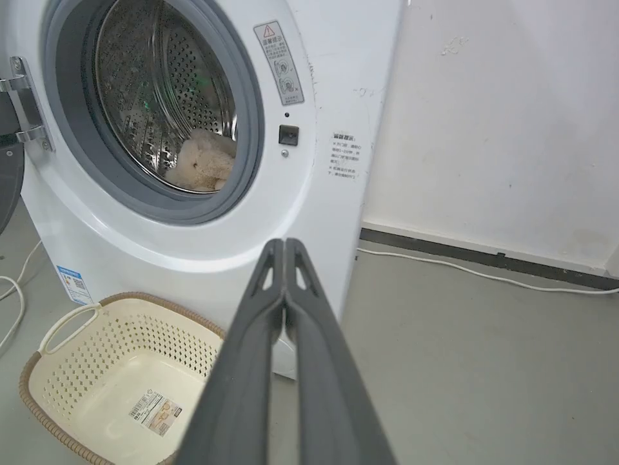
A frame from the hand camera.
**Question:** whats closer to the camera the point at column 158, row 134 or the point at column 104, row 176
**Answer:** The point at column 104, row 176.

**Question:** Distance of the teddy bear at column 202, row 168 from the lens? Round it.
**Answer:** 59 cm.

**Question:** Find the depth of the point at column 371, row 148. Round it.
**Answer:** 32 cm.

